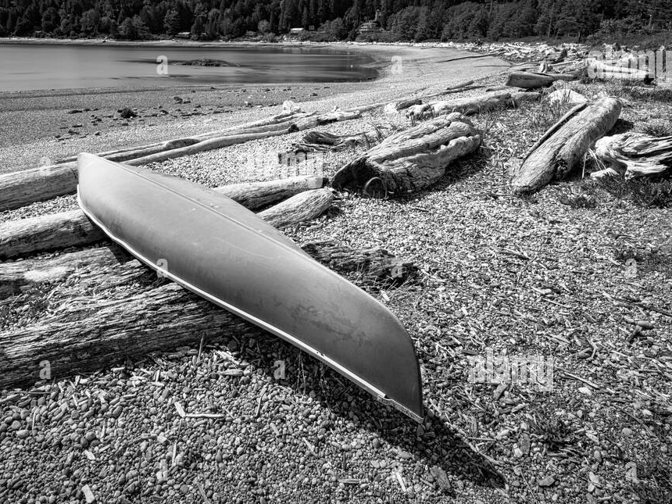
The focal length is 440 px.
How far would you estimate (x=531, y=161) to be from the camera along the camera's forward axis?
29.2ft

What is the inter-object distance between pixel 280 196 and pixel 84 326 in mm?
4206

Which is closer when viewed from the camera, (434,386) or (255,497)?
(255,497)

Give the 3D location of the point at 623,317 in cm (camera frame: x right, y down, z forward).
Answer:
(305, 67, 526)

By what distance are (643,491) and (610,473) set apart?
0.19m

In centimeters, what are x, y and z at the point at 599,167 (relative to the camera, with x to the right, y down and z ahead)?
(497, -166, 896)

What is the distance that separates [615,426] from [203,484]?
3.29 meters

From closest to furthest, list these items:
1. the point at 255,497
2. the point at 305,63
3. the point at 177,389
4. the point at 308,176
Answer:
the point at 255,497 → the point at 177,389 → the point at 308,176 → the point at 305,63

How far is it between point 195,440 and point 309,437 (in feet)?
2.99

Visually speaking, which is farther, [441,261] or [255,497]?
[441,261]

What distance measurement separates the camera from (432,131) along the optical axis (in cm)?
937

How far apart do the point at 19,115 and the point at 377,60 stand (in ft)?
206

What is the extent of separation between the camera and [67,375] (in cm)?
385

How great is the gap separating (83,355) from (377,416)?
2670mm

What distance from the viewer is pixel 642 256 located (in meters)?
6.41

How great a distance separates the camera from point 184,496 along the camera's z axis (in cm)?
320

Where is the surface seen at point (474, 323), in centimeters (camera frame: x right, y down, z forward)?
(144, 73, 502)

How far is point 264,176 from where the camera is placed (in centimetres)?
895

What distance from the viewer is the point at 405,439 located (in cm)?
376

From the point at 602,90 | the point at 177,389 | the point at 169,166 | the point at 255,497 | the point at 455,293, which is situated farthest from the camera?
the point at 602,90

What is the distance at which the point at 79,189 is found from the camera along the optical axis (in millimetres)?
6393

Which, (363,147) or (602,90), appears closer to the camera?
(363,147)

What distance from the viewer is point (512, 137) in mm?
10838
